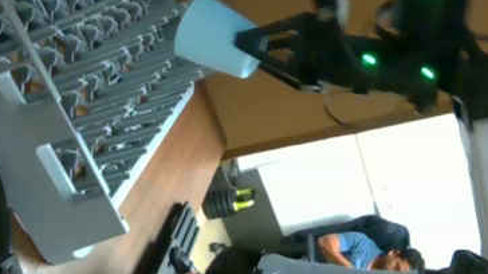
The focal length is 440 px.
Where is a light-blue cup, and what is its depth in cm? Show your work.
Pixel: (212, 24)
Opposite edges: (207, 66), (235, 11)
Size in pixels = √((235 - 207)² + (66 - 11)²) = 62 px
Physical size ≈ 6.7 cm
Depth = focal length · physical size / size in pixels = 440 · 6.7 / 62 = 47.5 cm
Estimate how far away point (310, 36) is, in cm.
42.9
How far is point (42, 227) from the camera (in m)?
0.421
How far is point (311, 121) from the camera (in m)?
1.001
